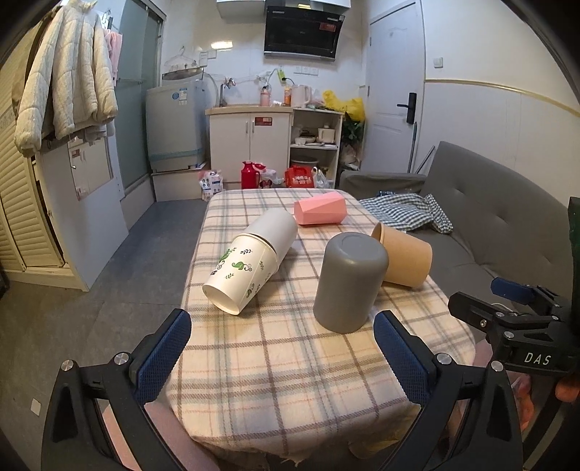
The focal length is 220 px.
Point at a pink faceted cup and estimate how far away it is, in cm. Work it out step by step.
Position in the image: (319, 213)
Edge pixels: (319, 194), (321, 224)
Size in the image = √((321 − 319)² + (224 − 194)²) = 30 px
Actual size ≈ 6.1 cm
Distance from the camera = focal length × actual size / size in the image = 220 × 6.1 / 30 = 44.7 cm
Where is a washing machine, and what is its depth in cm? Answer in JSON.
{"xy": [174, 126], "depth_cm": 151.2}
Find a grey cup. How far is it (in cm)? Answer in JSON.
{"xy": [347, 282], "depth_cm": 20.6}
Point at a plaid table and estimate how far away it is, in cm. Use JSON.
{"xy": [290, 362], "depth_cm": 21.2}
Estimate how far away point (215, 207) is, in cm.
51.3
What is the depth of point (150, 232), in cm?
141.0
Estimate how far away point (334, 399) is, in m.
0.176
